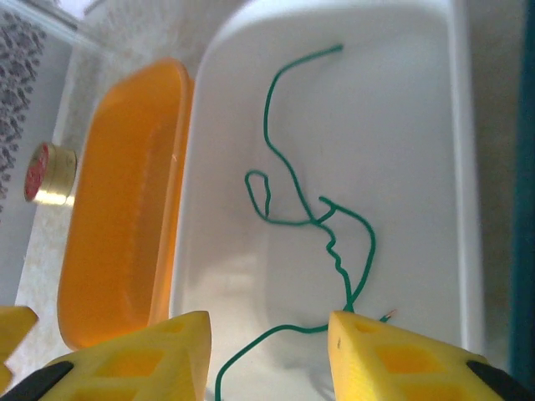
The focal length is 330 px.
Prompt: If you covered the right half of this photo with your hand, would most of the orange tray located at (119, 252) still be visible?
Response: yes

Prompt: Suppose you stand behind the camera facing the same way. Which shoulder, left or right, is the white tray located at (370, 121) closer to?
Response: right

